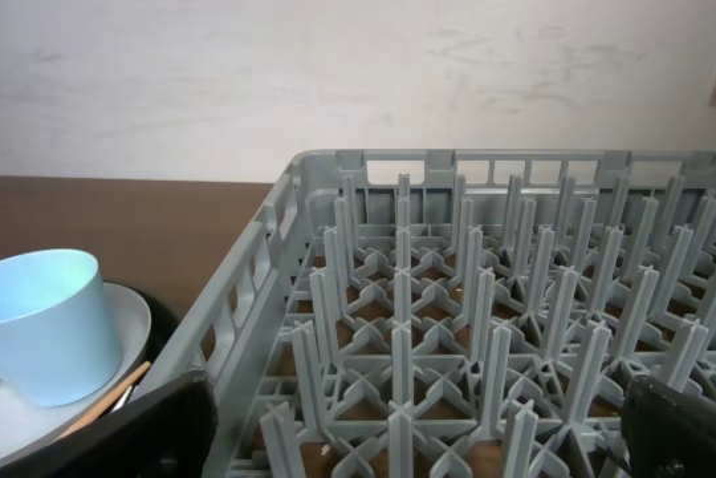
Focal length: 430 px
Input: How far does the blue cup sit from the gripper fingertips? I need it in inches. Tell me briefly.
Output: roughly 10.3 inches
